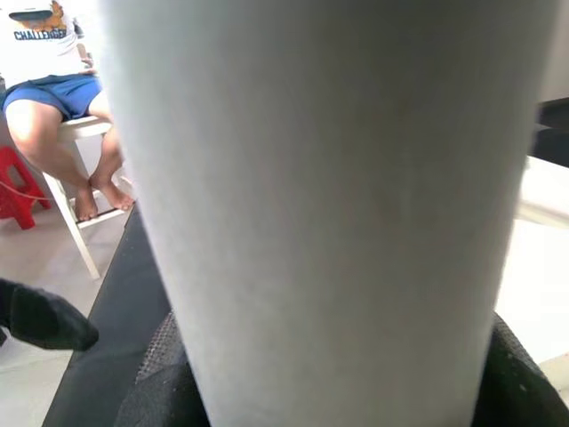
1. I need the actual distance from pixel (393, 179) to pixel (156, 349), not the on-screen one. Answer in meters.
0.05 meters
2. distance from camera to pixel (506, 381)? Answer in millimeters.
63 millimeters
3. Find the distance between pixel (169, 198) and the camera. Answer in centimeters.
5 centimeters
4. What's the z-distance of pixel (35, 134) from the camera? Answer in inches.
41 inches
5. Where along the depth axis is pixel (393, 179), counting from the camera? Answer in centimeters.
5 centimeters
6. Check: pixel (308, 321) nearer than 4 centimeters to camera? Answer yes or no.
no
